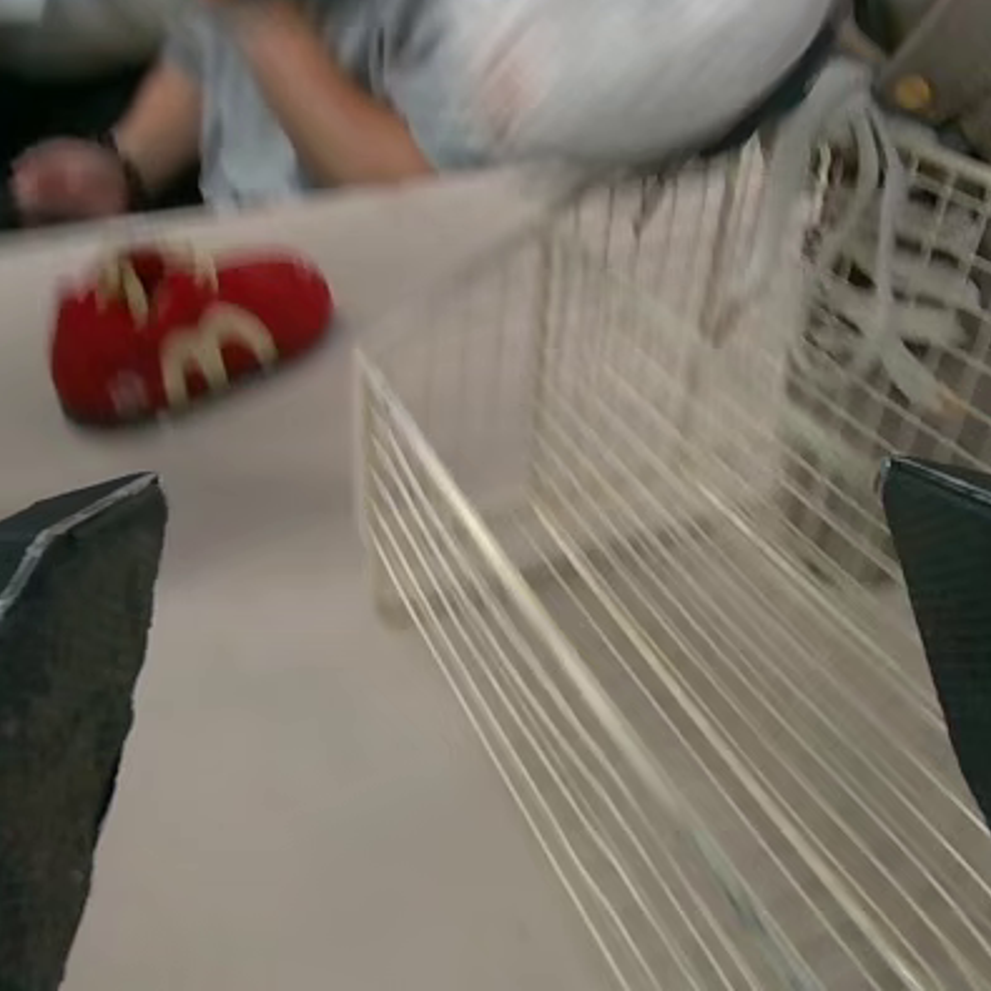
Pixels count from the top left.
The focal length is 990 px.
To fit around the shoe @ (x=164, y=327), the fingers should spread 3 inches.
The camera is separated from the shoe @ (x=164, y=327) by 17 inches.
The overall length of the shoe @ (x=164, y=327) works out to 5 inches.
